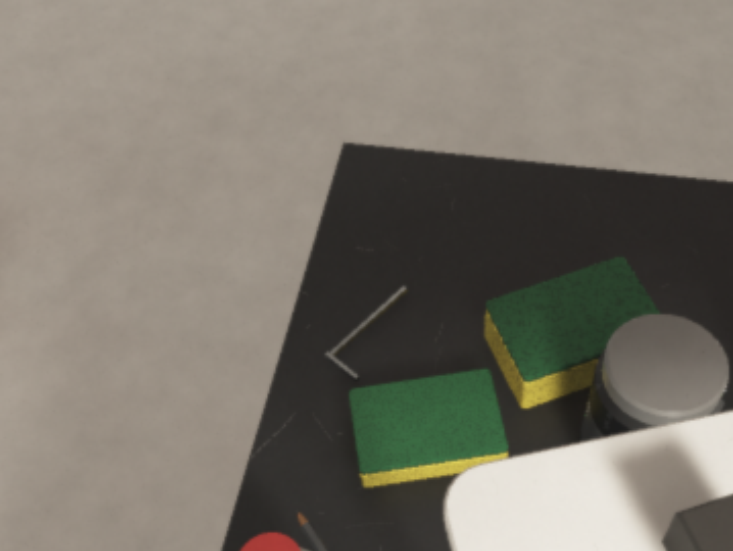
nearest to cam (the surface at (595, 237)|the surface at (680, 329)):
the surface at (680, 329)
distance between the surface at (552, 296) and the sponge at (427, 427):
0.117 metres
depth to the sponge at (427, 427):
0.579 metres
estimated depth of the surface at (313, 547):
0.559 metres
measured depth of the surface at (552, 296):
0.612 metres
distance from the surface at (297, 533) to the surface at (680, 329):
0.251 metres
